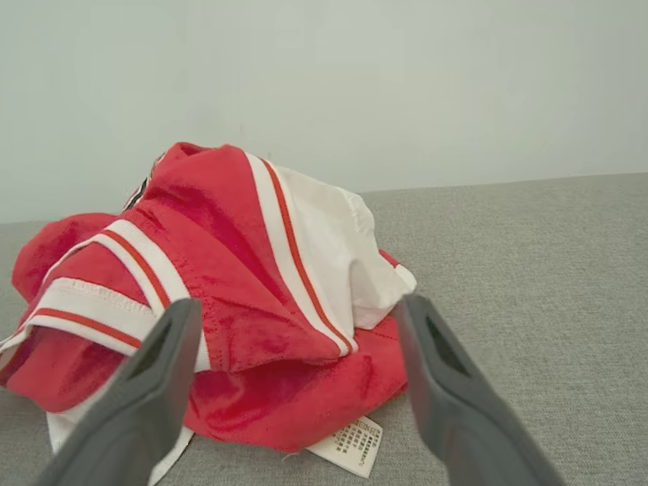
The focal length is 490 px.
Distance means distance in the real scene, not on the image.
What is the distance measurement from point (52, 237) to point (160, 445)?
0.21m

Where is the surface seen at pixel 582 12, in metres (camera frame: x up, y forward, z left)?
(0.259, 0.583, -0.292)

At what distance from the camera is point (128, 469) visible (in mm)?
71

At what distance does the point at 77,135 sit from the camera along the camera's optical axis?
689 mm

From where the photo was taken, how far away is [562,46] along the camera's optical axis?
0.60 metres

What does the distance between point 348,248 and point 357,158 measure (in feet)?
1.46

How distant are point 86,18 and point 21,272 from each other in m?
0.49

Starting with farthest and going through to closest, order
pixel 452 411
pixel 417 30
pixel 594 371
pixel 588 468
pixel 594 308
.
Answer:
1. pixel 417 30
2. pixel 594 308
3. pixel 594 371
4. pixel 588 468
5. pixel 452 411

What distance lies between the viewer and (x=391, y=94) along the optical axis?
637 millimetres

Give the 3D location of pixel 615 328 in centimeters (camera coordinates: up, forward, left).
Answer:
(-4.8, 27.2, -16.3)

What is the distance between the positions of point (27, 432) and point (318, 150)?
0.50m

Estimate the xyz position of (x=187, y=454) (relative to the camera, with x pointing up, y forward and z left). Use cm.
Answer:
(-10.3, 23.0, 6.7)

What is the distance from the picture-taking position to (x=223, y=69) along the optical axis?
25.17 inches

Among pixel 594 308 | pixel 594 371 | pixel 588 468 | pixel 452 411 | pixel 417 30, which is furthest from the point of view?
pixel 417 30

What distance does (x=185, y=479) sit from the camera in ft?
0.72

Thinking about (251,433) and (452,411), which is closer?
(452,411)

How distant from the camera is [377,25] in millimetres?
607

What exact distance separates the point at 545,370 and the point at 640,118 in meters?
0.52

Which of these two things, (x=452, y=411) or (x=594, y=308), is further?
(x=594, y=308)

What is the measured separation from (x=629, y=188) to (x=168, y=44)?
53.8 cm

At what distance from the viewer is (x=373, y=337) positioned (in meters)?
0.25

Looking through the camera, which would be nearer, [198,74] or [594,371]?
[594,371]

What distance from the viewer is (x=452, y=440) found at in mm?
79
